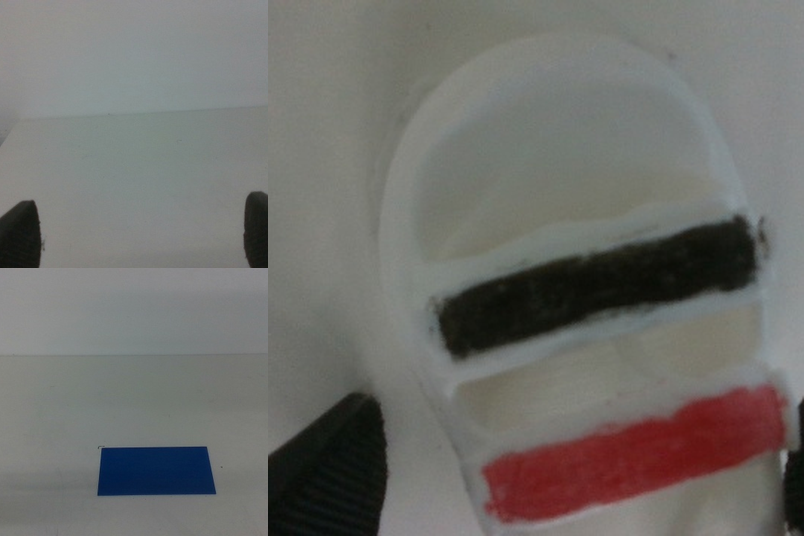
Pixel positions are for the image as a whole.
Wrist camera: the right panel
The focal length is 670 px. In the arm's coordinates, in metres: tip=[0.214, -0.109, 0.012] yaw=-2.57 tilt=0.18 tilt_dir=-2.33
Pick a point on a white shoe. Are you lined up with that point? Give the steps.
White shoe: pixel (591, 283)
Where the gripper would land: (563, 412)
Error right in the image ≈ -0.004 m
Error up in the image ≈ 0.038 m
Image right, in the arm's axes = (cos(yaw), sin(yaw)) = (cos(-2.57), sin(-2.57)) = (-0.841, -0.541)
Image up, in the arm's axes = (-sin(yaw), cos(yaw)) = (0.541, -0.841)
Move = error right × image right + error up × image up = -0.004 × (-0.841, -0.541) + 0.038 × (0.541, -0.841) = (0.024, -0.030) m
Goal = tip + move = (0.214, -0.109) + (0.024, -0.030) = (0.238, -0.139) m
Distance to move = √(0.024² + (-0.030)²) = 0.038 m
Lined up (within 0.02 m)? 0.038 ≥ 0.02, so no
